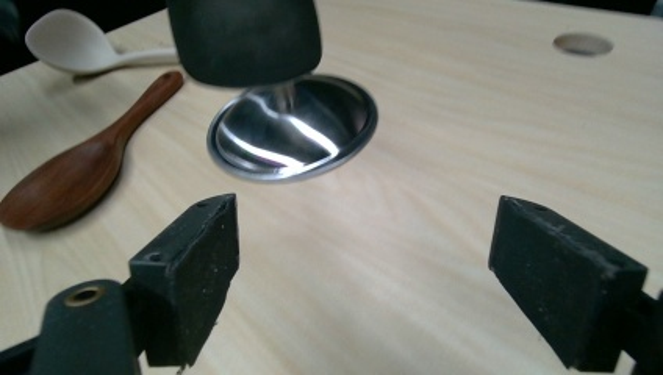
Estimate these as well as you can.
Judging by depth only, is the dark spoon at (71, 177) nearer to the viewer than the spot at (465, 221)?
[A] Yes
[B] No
B
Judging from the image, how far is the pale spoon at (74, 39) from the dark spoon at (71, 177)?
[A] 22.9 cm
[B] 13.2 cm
A
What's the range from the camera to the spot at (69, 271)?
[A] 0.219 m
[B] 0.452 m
A
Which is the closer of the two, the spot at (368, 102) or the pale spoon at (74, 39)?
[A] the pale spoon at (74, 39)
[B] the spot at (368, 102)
B
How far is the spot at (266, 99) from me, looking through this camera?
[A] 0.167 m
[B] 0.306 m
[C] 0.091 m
B
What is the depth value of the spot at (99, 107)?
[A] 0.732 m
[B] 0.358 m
B
